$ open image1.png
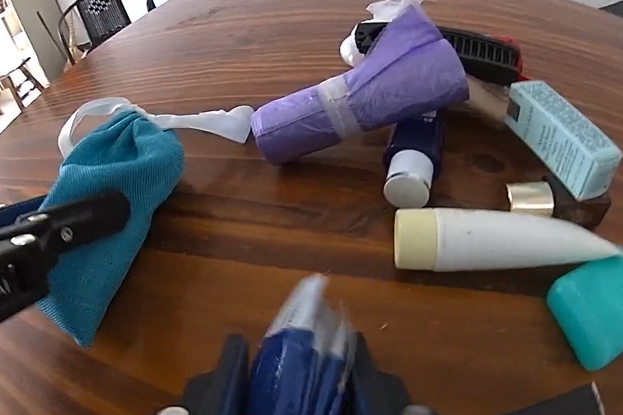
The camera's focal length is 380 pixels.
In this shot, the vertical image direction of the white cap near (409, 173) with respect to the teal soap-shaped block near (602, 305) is up.
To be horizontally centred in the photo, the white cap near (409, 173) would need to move left.
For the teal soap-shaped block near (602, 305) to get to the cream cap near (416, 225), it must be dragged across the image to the left.
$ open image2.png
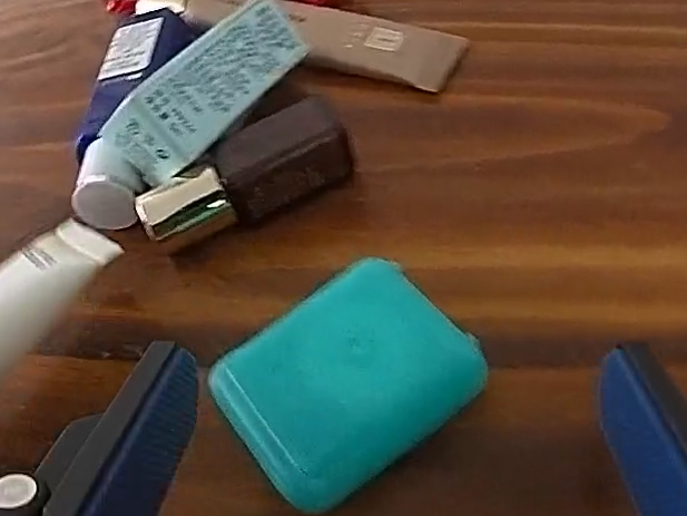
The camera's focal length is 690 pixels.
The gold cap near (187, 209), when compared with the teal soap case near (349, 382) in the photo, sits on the left.
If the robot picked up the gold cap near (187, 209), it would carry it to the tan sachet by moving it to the right in the frame.
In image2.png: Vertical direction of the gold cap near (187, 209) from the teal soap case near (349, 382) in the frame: up
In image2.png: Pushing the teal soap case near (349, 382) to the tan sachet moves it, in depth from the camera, farther
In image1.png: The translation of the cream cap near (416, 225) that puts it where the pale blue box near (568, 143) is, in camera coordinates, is 7 centimeters right, 3 centimeters up and 0 centimeters back.
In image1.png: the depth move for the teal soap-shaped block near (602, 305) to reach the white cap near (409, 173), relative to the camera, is farther
